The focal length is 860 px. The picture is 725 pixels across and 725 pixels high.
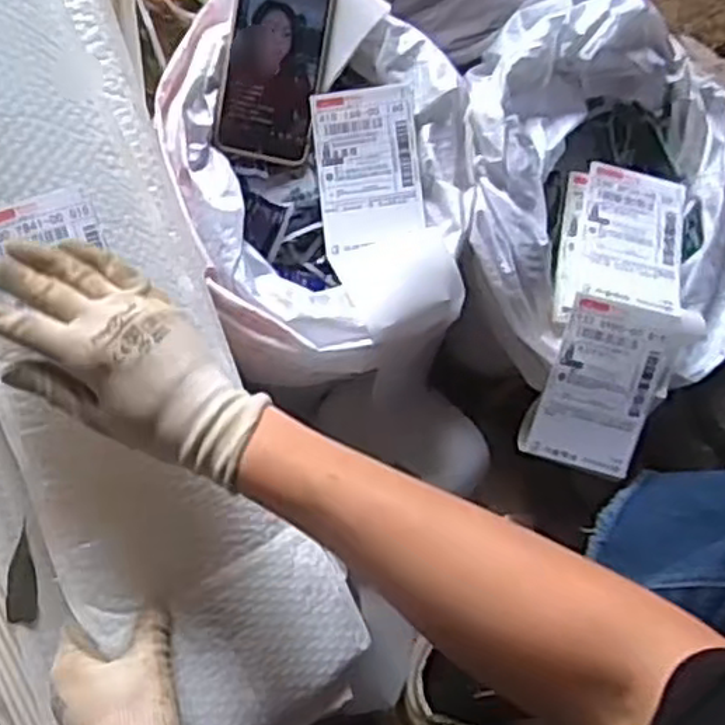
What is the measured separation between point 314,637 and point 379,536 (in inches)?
6.67

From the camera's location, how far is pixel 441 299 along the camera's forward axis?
0.628 m

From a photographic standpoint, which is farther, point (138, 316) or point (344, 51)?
point (344, 51)

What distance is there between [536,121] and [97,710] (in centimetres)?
54.1

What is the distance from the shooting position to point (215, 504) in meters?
0.555

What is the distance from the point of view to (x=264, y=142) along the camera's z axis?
2.150ft

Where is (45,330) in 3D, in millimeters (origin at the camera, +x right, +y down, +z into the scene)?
(-176, -18, 456)

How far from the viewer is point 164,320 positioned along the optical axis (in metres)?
0.483

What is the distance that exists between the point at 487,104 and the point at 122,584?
45.1cm

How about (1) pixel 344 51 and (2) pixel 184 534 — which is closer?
(2) pixel 184 534

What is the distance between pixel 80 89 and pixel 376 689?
52.5cm

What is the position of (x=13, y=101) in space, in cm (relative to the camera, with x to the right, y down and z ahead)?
(-22.3, -16.7, 51.7)

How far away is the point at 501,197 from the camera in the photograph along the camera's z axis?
2.207ft

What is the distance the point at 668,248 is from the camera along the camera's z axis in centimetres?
71.3

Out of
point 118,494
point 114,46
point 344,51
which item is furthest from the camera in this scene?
point 344,51

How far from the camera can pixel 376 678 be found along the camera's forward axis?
733mm

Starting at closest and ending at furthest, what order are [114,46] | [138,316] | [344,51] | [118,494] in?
[138,316]
[118,494]
[114,46]
[344,51]

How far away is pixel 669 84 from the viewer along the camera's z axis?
77.0 cm

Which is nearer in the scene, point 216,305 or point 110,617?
point 110,617

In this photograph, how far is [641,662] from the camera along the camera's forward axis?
0.376 metres

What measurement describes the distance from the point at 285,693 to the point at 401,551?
184 mm

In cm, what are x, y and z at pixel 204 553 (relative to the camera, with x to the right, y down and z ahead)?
(-10.4, 12.2, 54.9)

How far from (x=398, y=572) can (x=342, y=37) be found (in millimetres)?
426
